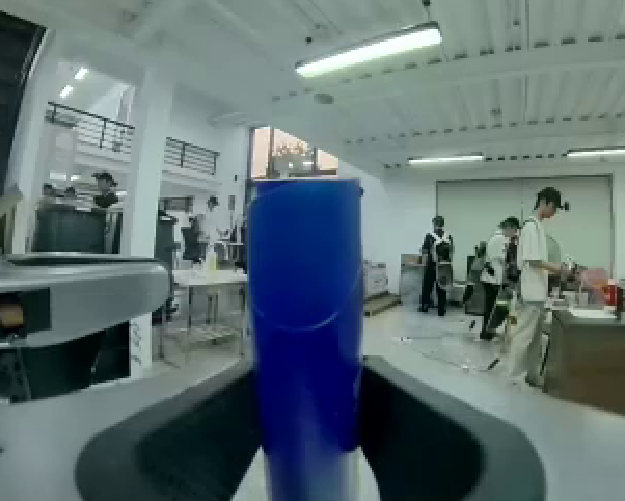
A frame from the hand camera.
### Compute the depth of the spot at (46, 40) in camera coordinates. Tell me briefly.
The spot at (46, 40) sits 1.992 meters from the camera.

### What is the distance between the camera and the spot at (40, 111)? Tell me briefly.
The range from the camera to the spot at (40, 111) is 1.996 meters.

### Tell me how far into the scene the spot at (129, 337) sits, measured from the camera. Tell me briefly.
Along the camera's viewing axis, the spot at (129, 337) is 2.255 meters out.

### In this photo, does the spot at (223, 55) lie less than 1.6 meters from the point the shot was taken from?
no

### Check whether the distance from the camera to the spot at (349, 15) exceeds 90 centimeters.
yes

